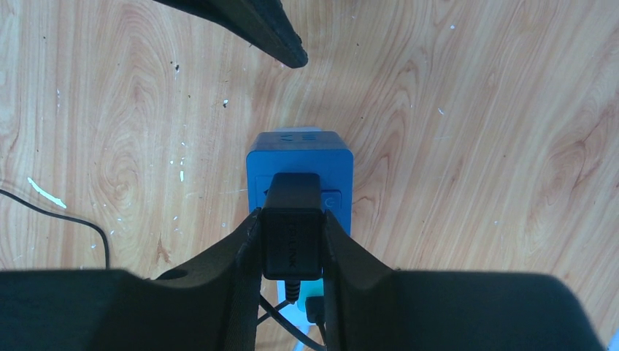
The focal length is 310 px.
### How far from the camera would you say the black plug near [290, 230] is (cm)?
12.1

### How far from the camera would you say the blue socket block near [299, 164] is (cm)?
16.4

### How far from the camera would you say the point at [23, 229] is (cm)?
25.5

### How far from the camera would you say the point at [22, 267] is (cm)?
26.4

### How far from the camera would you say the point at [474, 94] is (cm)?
25.9

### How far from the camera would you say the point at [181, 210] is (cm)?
26.4

